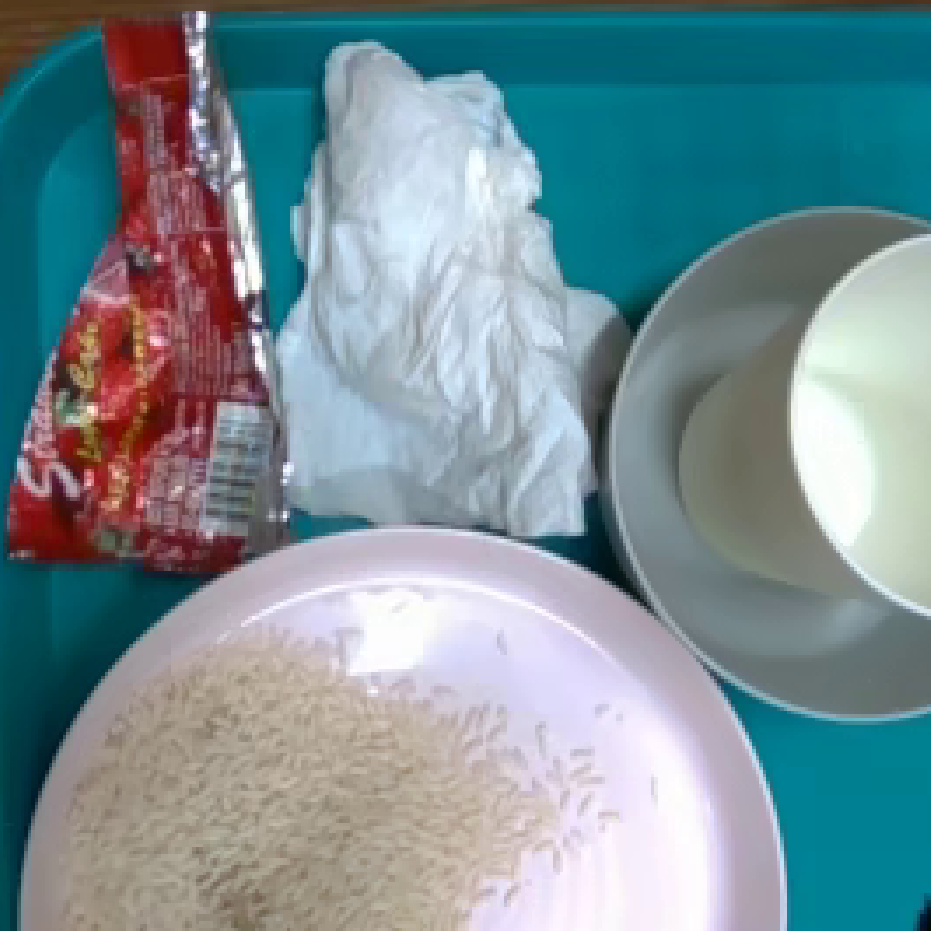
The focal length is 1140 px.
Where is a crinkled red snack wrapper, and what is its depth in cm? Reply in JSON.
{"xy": [145, 488], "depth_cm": 28.2}
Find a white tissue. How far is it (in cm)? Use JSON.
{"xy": [449, 355], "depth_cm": 27.4}
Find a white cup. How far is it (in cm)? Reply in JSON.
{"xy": [915, 453], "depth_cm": 28.0}
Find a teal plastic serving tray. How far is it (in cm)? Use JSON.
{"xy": [712, 120], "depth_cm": 31.2}
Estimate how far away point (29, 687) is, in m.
0.282
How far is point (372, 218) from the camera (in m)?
0.275
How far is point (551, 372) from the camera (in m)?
0.265
